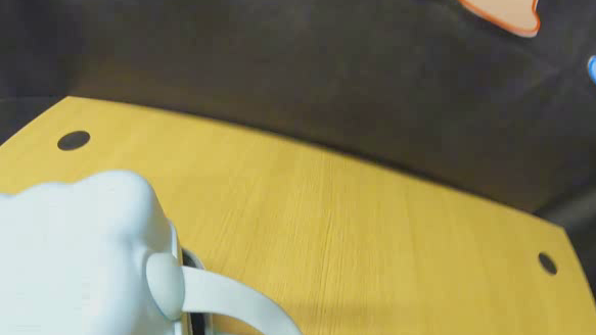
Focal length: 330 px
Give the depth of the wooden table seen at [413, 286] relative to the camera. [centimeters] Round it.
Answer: around 38 cm
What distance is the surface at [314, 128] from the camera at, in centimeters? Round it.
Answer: around 52 cm
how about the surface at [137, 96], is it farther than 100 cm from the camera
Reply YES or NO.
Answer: NO
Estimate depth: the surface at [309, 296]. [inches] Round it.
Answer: around 13 in
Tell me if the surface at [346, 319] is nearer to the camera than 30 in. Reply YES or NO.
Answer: YES
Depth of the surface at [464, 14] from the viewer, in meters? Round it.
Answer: around 0.36 m
